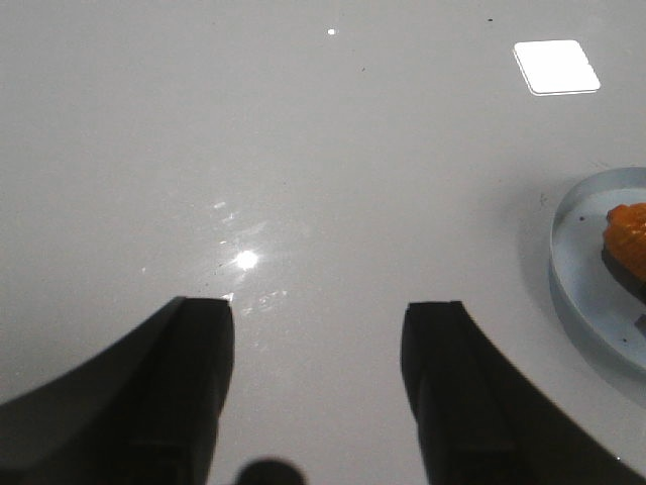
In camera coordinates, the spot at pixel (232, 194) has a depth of 42 centimeters.
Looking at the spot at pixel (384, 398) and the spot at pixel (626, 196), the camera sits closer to the spot at pixel (384, 398).
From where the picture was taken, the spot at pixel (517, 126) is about 46 centimeters away.
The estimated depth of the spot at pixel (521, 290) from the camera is 38 centimeters.
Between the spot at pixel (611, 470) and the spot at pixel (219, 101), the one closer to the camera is the spot at pixel (611, 470).
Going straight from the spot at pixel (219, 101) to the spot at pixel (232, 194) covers 11 centimeters.
